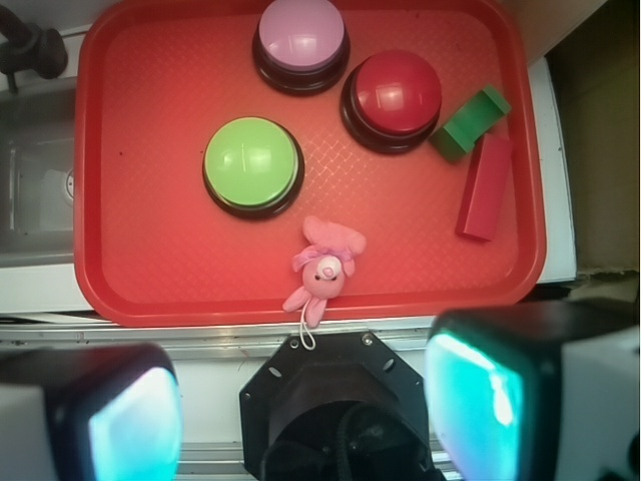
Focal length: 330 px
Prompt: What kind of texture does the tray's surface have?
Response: It has a fine, repeating crosshatched texture.

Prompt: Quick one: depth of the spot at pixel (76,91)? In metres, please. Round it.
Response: 0.28 meters.

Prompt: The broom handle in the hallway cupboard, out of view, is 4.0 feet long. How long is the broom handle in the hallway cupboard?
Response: 4.0 feet

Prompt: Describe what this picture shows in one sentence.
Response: A red tray holds three round push buttons, two toy blocks and a small pink plush toy, with a gripper's jaws visible at the bottom of the view.

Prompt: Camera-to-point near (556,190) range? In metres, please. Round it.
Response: 0.30 meters.

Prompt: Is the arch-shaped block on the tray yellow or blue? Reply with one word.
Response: Green

